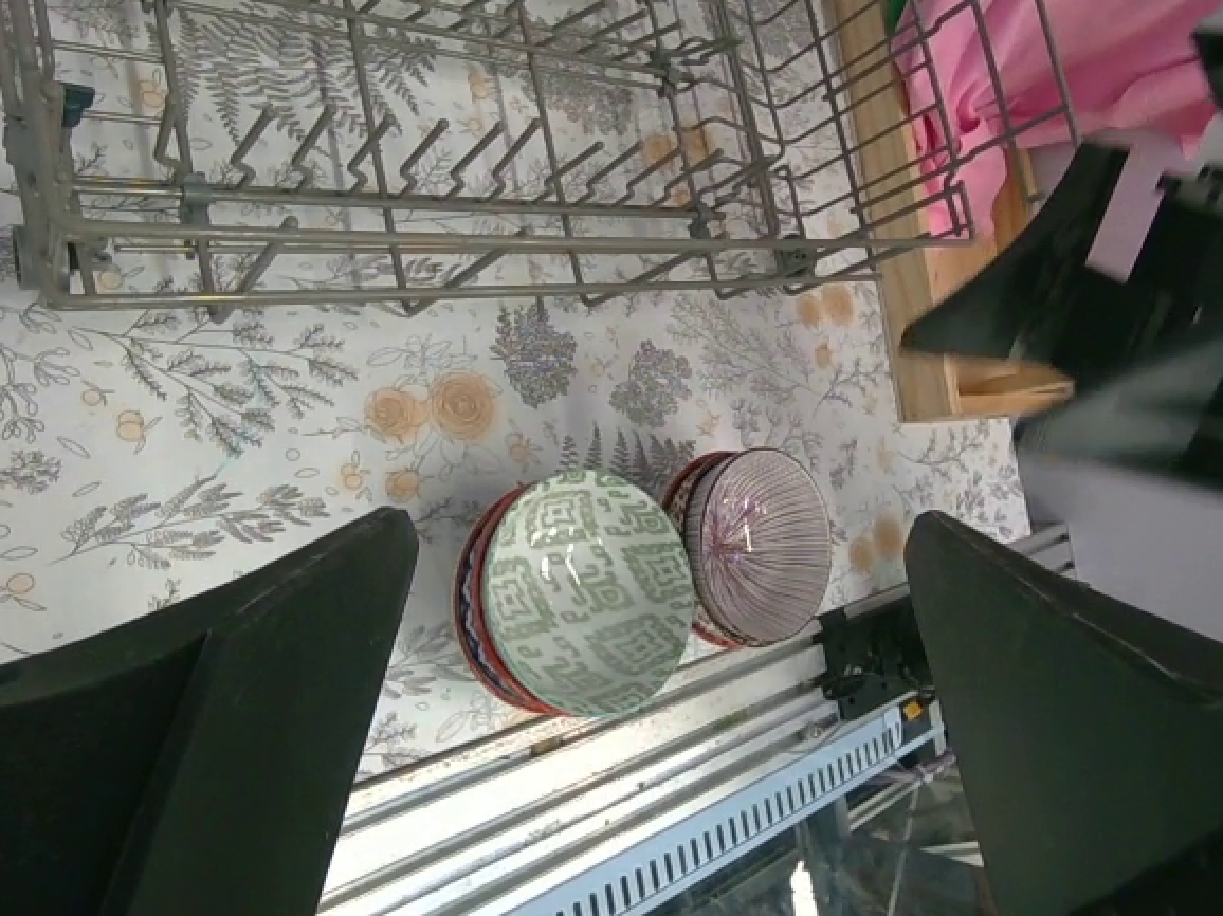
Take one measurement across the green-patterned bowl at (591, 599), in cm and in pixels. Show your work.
Actual size ≈ 11.8 cm
Edges: (590, 470), (590, 716)
Size in pixels = 716 − 470 = 246 px
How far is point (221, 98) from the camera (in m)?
0.41
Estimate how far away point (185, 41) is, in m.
0.41
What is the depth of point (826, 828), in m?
0.59
